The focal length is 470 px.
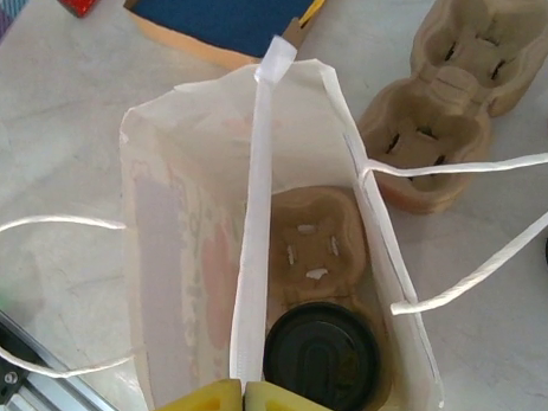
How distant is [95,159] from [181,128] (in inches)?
12.92

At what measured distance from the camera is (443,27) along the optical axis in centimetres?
44.5

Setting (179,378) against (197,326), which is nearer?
(179,378)

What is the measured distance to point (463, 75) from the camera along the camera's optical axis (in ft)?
1.391

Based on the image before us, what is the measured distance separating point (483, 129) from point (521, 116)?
0.111 m

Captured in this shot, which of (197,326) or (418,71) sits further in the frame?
(418,71)

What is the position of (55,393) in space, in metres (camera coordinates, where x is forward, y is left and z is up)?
(0.501, 0.250, -0.215)

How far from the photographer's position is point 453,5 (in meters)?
0.451

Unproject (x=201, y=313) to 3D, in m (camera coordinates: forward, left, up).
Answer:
(0.304, 0.048, -0.072)

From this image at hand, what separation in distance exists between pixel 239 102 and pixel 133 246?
0.348 feet

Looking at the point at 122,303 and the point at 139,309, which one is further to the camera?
the point at 122,303

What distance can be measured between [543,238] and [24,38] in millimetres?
708

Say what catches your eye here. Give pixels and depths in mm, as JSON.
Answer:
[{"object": "pulp carrier", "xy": [307, 241], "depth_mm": 493}, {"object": "black-lidded takeout coffee", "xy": [322, 361], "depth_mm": 339}]

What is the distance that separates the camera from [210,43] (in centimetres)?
53.1

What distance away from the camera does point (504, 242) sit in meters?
0.459

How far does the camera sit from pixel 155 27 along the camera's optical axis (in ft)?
1.864

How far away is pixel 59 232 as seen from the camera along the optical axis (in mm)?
558

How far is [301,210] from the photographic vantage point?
0.467 meters
